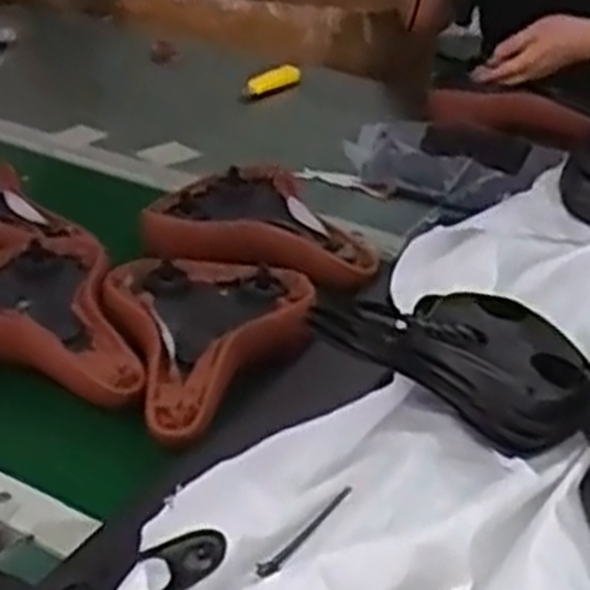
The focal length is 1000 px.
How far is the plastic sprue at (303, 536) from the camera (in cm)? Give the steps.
Edges: (256, 574), (352, 489)
Actual span ≈ 8.8 cm
Span in the image = sqrt((352 - 256)^2 + (574 - 489)^2) = 128 px
Depth = focal length * actual span / span in the image = 1000 * 8.8 / 128 = 68.8 cm
